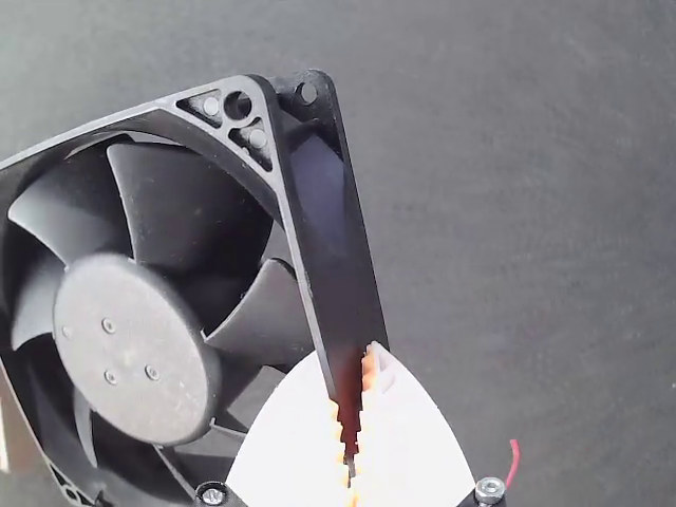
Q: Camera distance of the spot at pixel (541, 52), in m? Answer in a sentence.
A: The camera sees the spot at pixel (541, 52) at a depth of 0.281 metres.
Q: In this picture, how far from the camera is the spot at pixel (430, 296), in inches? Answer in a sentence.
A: The camera sees the spot at pixel (430, 296) at a depth of 11.3 inches.
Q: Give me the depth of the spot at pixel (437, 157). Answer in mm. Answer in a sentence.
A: The estimated depth of the spot at pixel (437, 157) from the camera is 293 millimetres.
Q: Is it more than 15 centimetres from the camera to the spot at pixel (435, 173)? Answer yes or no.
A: Yes.
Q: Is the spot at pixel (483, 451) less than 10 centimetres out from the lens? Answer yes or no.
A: No.
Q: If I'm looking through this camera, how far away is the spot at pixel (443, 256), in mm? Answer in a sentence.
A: The estimated depth of the spot at pixel (443, 256) from the camera is 288 millimetres.
